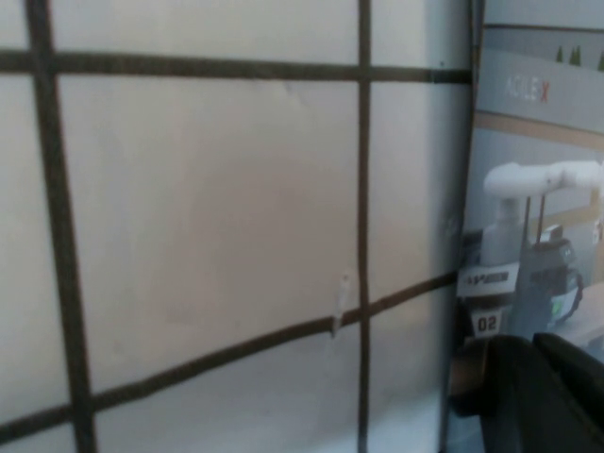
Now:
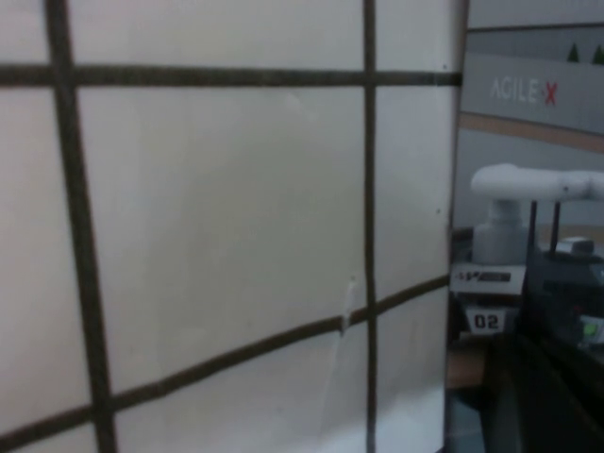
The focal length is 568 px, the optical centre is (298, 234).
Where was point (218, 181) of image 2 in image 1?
[225, 184]
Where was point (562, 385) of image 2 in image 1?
on the gripper
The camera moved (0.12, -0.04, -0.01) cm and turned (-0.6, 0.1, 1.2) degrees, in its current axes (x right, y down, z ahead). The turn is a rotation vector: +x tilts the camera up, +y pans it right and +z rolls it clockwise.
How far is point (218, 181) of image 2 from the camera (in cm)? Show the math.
Same point in image 1: (225, 184)
Lens distortion: small
Without the rotation = (225, 184) rotated by (0.6, -0.1, -1.2) degrees = (223, 180)
Disparity in x = 223 - 218 = 5 px, too small to triangulate
Depth ≈ 12.8 cm
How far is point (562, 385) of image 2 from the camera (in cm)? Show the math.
Same point in image 1: it moves with the camera, so can't triangulate
Depth ≈ 8.9 cm
